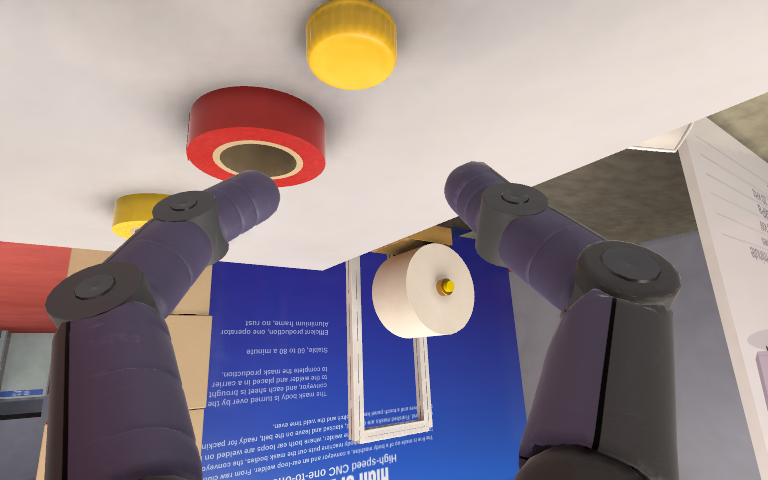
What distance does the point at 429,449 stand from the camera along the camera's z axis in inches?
134.56

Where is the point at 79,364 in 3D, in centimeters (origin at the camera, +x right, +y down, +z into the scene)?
(-5.0, 2.1, 7.0)

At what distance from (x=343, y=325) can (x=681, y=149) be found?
238.1 centimetres

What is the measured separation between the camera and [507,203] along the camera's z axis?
0.360 feet

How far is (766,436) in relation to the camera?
1.534 metres

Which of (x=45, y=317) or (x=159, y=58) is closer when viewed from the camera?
(x=159, y=58)

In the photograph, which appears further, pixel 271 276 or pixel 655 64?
pixel 271 276

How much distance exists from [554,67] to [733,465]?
5.374 m

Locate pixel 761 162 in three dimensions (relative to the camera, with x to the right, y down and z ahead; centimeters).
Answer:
(233.0, -47.8, 259.6)

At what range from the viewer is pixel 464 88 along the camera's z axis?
0.181 m

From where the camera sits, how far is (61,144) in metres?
0.212

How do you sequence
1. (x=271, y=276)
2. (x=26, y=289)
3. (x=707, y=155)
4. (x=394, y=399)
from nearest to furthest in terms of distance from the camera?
(x=707, y=155) → (x=271, y=276) → (x=394, y=399) → (x=26, y=289)

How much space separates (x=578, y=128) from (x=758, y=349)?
2.129 metres

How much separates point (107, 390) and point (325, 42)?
0.370 ft

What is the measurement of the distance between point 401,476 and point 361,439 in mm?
1748

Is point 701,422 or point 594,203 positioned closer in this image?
point 594,203

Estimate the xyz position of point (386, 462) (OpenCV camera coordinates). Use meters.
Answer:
(0.019, 1.675, 3.167)

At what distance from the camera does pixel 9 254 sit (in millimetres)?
4216

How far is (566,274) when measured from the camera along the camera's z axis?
92mm

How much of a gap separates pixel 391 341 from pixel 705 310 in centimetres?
327.5

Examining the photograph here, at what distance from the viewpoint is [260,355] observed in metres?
2.820

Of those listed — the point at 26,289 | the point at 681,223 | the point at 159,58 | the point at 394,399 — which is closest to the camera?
the point at 159,58

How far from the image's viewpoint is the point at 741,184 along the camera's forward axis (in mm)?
2192
